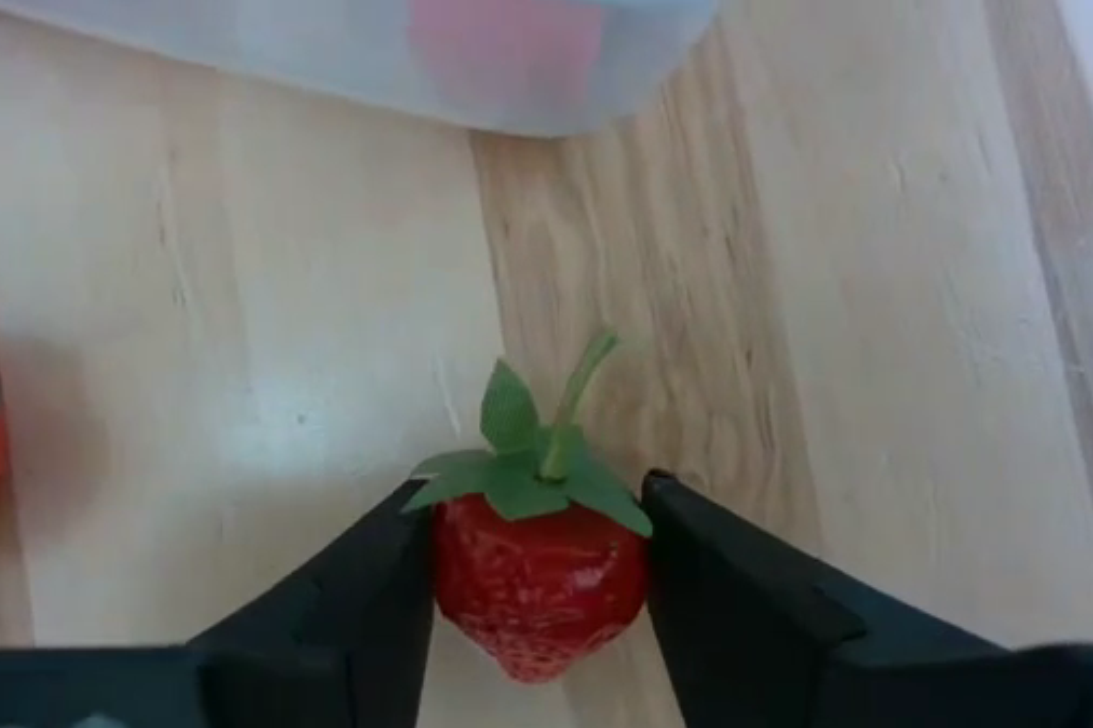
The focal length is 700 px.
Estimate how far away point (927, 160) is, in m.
0.12
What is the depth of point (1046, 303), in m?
0.11
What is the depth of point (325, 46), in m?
0.12
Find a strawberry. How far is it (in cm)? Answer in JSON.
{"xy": [541, 521], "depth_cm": 9.5}
